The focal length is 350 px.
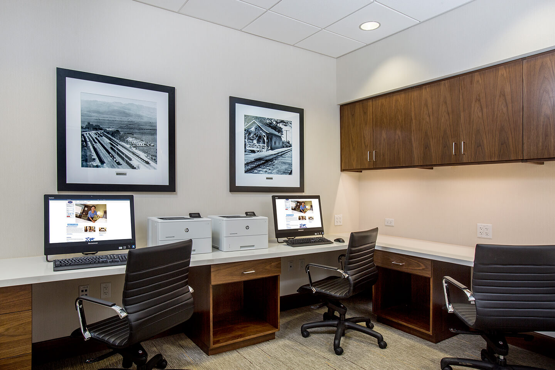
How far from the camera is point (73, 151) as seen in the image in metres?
2.42

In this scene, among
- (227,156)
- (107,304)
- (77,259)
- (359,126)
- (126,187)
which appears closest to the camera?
(107,304)

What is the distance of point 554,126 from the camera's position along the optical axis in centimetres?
229

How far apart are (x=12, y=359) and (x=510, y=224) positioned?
337 centimetres

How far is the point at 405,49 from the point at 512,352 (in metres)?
2.59

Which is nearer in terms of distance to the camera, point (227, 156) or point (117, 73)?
point (117, 73)

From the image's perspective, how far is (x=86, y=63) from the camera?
8.16 feet

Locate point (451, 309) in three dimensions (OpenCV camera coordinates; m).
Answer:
(1.12, 0.80, 2.23)

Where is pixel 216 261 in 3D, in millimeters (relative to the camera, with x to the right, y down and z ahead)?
(-416, 524, 2385)

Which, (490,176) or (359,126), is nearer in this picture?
(490,176)

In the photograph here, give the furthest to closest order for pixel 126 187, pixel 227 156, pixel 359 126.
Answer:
pixel 359 126 → pixel 227 156 → pixel 126 187

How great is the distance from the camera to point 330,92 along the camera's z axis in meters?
3.83

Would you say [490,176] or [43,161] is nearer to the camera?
[43,161]

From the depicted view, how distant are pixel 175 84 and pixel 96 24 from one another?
2.21 ft

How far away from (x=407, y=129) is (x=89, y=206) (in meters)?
2.66

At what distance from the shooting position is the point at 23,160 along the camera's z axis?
90.0 inches

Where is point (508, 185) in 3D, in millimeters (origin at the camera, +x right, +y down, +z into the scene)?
(1837, 2, 2770)

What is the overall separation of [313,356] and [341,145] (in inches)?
87.3

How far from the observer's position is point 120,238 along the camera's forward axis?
2.33 meters

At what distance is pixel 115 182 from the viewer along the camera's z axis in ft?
8.43

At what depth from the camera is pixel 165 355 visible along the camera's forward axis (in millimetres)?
2459

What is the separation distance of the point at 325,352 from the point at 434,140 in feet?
6.36

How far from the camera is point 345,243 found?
123 inches
